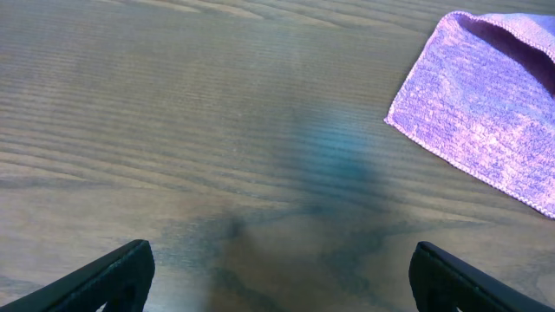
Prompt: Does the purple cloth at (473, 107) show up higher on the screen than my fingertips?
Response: Yes.

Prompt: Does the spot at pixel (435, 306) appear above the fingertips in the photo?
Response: No.

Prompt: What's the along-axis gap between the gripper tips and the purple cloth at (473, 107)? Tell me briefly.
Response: Approx. 15.2 cm.

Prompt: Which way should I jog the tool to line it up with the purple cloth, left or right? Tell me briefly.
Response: The purple cloth? right.

